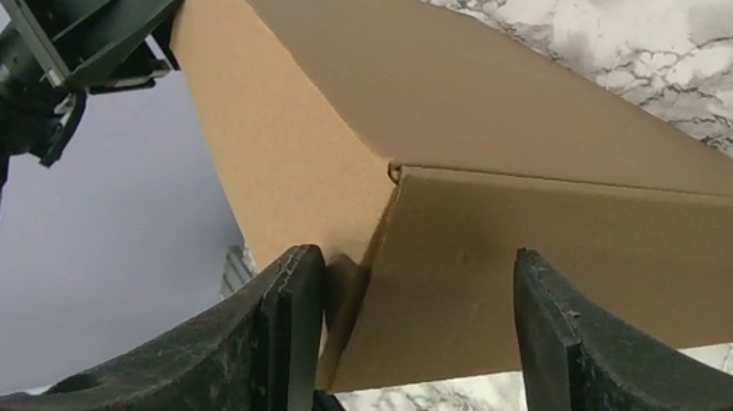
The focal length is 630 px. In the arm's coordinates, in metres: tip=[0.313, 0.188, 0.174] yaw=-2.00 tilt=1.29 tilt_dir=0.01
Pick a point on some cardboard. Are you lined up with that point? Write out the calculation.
Cardboard: pixel (415, 147)
Spot straight below the gripper: (726, 269)
Gap right in the image: about 0.010 m (as if seen from straight overhead; perspective puts the point's pixel left of the landing spot)
Gap up in the image: about 0.023 m
Image right, in the arm's axes = (cos(yaw), sin(yaw)) = (cos(-2.00), sin(-2.00)) = (-0.416, -0.909)
Image up, in the arm's axes = (-sin(yaw), cos(yaw)) = (0.909, -0.416)
Move = gap right * image right + gap up * image up = 0.010 * (-0.416, -0.909) + 0.023 * (0.909, -0.416) = (0.017, -0.019) m
New position = tip + move = (0.313, 0.188) + (0.017, -0.019) = (0.330, 0.169) m
Length of the move = sqrt(0.017^2 + (-0.019)^2) = 0.025 m
Lined up (within 0.02 m)? 0.025 >= 0.02, so no
